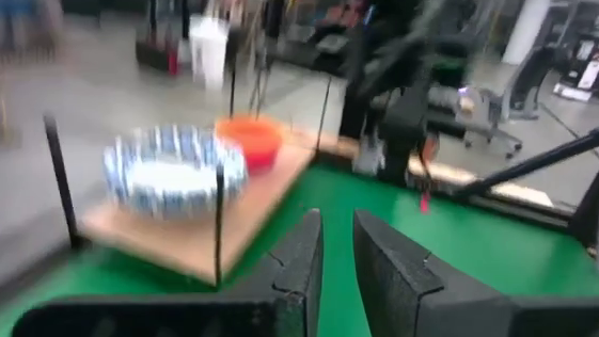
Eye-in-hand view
Question: How far away from the viewer does point (327,314) sit?
Answer: 41.5cm

Question: Give the depth of point (387,132) relative to the camera.
Answer: 66.8cm

Question: Checking: how far is point (578,42) from my camera right now?
Answer: 419.1cm

Question: Checking: how far is point (87,44) from my camera right now?
Answer: 466.0cm

Question: Point (128,287): less than 24cm from camera?
Answer: No

Question: Is point (497,146) nearer the camera than point (155,179), or is it the reverse?
Answer: Point (155,179)

